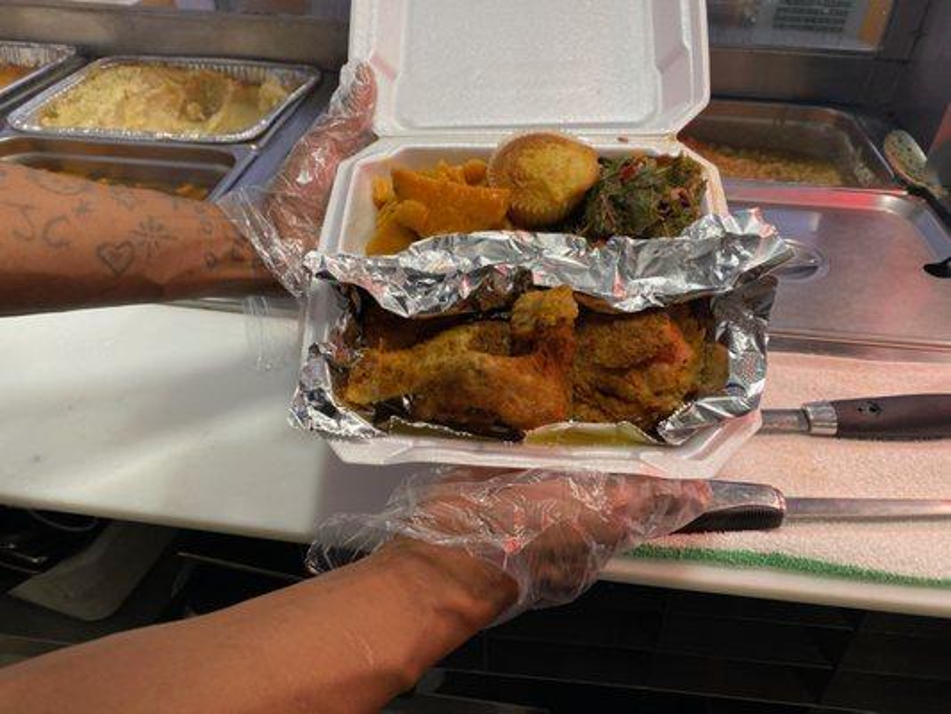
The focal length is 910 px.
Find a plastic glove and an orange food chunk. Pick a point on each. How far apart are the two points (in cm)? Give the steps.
Plastic glove: at (521, 523), depth ≈ 41.3 cm
Orange food chunk: at (450, 204), depth ≈ 48.7 cm
Gap across the image ≈ 16.0 cm
Depth gap = 48.7 - 41.3 = 7.4 cm
Distance = √(gap across the image² + depth gap²) = √(16.0² + 7.4²) = 17.6 cm
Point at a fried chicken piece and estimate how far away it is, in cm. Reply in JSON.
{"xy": [482, 368], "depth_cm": 40.9}
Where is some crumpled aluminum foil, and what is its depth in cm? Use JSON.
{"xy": [552, 263], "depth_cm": 44.1}
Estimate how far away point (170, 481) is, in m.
0.478
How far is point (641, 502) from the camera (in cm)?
41.9
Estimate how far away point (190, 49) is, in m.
0.857
